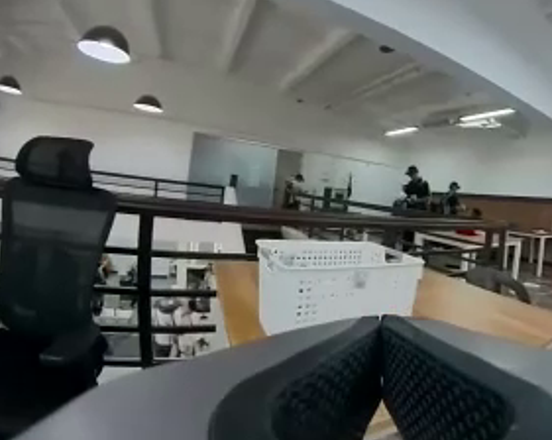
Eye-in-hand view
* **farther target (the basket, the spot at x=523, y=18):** spot at x=523, y=18
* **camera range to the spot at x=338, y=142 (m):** 6.42
